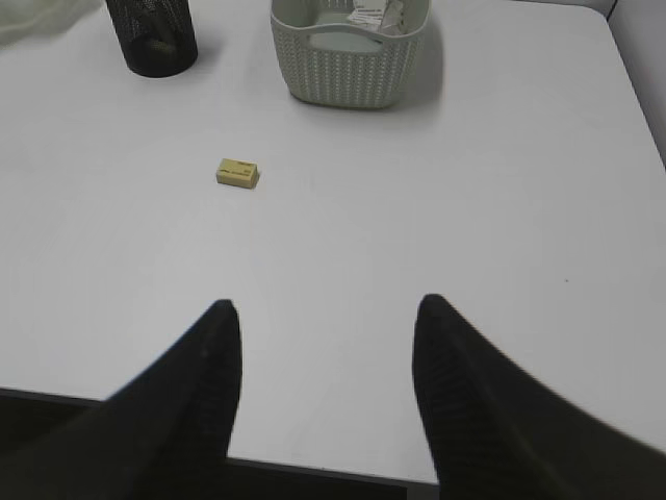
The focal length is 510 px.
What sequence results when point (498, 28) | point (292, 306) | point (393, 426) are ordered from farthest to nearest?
point (498, 28)
point (292, 306)
point (393, 426)

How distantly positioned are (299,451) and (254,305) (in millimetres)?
107

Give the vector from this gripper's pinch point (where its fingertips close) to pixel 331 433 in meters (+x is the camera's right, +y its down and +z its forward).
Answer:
(-0.001, 0.101, 0.199)

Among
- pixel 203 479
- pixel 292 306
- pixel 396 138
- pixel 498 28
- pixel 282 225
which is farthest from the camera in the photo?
pixel 498 28

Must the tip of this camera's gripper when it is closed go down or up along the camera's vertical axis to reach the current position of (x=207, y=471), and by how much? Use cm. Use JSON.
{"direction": "down", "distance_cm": 1.8}

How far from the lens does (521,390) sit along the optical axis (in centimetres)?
8.0

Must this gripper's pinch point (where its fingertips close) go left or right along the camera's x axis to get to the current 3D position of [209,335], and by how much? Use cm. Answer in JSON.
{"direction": "left", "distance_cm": 2.3}

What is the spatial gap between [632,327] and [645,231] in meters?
0.10

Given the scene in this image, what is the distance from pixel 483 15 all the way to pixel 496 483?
643 millimetres

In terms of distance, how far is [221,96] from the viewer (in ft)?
1.72

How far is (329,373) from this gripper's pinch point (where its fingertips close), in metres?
0.23

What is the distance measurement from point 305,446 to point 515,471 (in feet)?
0.90

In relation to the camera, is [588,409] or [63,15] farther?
[63,15]

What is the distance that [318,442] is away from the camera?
31.7 cm

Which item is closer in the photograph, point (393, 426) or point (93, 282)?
point (393, 426)

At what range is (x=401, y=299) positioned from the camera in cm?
38.0

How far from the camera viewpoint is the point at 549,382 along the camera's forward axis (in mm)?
343

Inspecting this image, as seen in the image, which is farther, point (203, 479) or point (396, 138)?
point (396, 138)

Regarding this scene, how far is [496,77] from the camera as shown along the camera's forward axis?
546mm

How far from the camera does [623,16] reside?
1.963 ft

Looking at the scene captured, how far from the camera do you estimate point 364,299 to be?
1.244 ft

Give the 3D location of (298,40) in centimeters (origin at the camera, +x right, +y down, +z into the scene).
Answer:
(-3.3, -16.9, 45.5)

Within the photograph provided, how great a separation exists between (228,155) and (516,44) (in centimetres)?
35.5

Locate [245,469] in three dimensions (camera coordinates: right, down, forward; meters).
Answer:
(-0.056, 0.147, 0.318)

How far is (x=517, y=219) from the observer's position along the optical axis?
428 millimetres

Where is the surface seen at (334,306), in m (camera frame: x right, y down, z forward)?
(-0.001, 0.056, 0.375)

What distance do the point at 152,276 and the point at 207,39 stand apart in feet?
1.05
